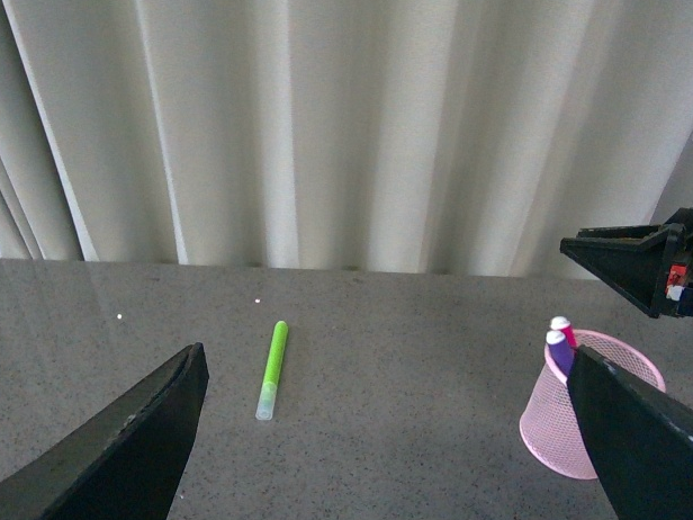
the spot at pixel (1, 412) z distance from camera:
0.415 m
foreground pick, the spot at pixel (168, 117) vs the spot at pixel (323, 215):
the spot at pixel (168, 117)
depth at the spot at pixel (384, 380):
0.472 m
the spot at pixel (657, 166) z-depth:
0.565 m
the spot at pixel (323, 126) camera distance:
0.551 m
sensor-to-spot at pixel (215, 516) distance:
0.341 m
straight-line distance the spot at pixel (1, 412) to the spot at pixel (384, 380):
0.370 m
